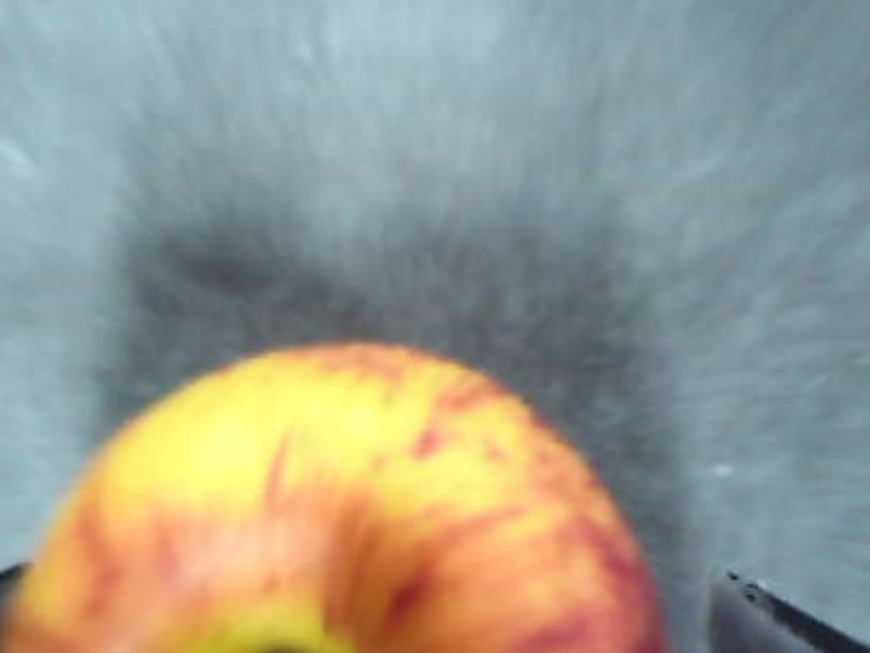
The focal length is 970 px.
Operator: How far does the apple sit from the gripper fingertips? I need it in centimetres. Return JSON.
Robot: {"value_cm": 4.6}
